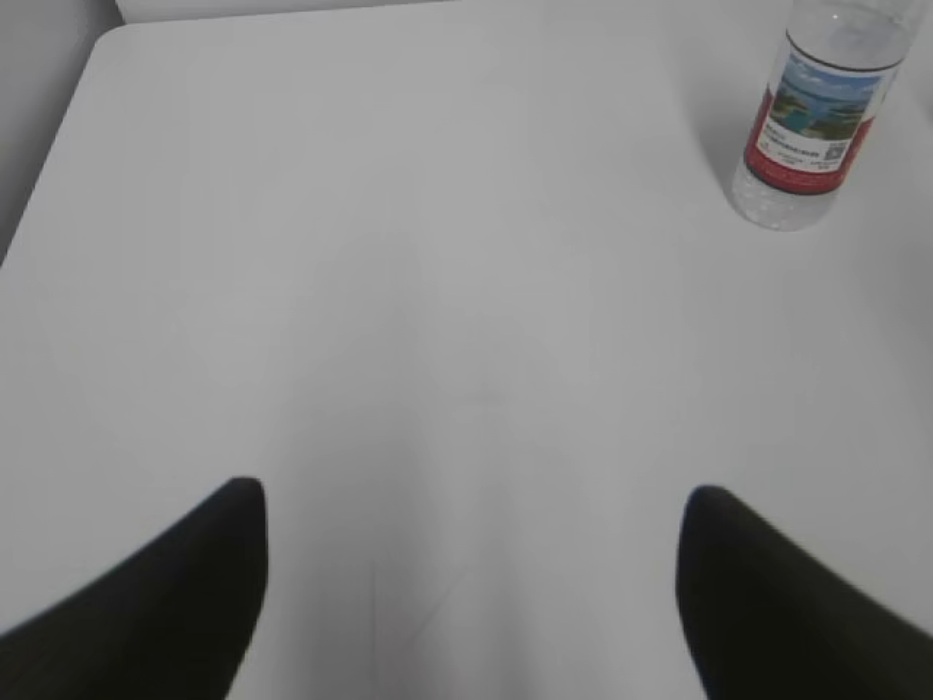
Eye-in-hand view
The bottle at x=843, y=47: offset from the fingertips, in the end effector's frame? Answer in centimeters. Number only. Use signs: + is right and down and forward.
[18.4, -7.3, 28.7]
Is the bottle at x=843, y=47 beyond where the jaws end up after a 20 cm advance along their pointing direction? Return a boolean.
true
